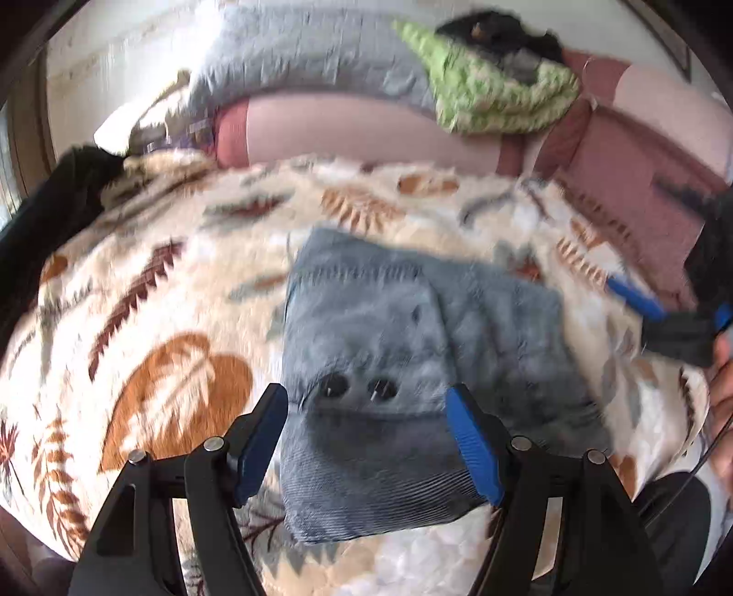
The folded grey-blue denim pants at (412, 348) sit 16.2 cm from the camera.
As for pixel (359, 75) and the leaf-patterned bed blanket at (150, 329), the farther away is pixel (359, 75).
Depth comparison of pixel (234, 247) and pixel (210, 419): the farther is pixel (234, 247).
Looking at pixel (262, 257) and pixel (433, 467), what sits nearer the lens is pixel (433, 467).
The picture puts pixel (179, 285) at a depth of 26.0 cm.
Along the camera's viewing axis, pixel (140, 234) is 31.7 cm out.
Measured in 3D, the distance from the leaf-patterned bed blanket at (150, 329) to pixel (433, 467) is 26.8 cm.
